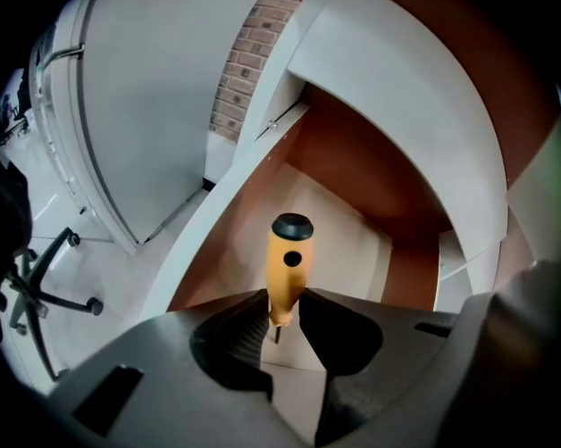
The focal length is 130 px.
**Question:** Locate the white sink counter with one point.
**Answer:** The camera can't see the white sink counter from here.

**Question:** At which pixel can you see the screwdriver, and how far away, in millimetres?
**Answer:** column 287, row 264, 84 millimeters

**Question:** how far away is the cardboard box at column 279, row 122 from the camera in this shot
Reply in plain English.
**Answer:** The camera can't see the cardboard box from here.

**Question:** Do you have the open drawer in sight?
**Answer:** yes

